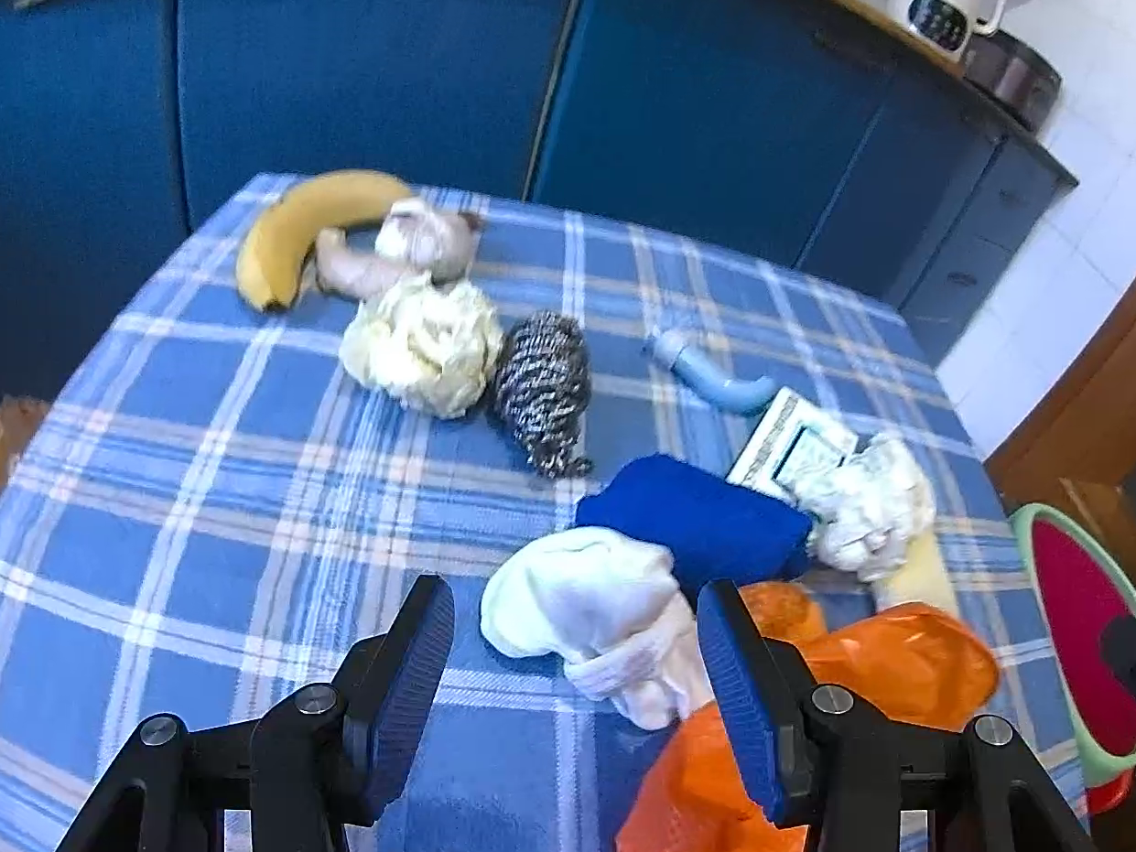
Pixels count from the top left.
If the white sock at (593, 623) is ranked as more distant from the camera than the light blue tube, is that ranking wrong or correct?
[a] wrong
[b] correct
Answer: a
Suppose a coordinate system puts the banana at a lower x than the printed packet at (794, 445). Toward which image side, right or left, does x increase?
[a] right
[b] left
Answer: a
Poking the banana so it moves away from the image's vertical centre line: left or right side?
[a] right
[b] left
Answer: a
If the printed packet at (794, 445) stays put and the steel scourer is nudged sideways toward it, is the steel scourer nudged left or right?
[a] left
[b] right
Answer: b
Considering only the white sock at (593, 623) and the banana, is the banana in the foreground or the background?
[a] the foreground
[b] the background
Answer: b
